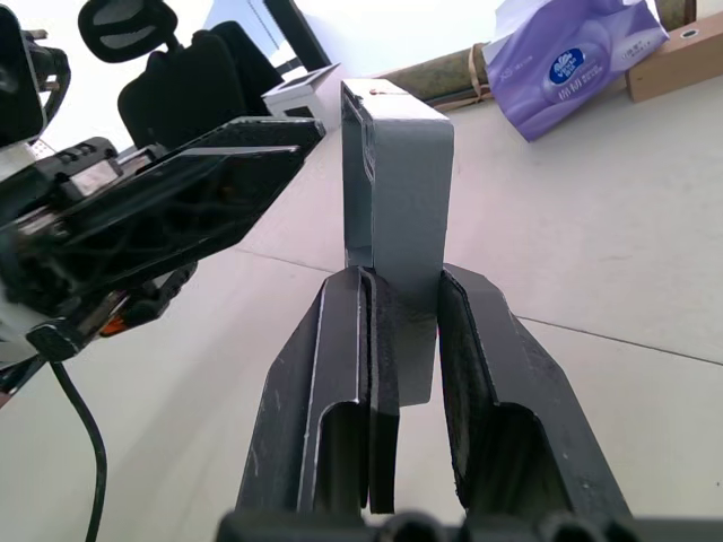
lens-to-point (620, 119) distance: 0.36 m
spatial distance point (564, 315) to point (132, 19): 1.19 m
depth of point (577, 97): 0.37 m
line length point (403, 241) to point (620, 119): 0.36 m
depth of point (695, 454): 0.18 m
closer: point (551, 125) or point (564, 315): point (564, 315)
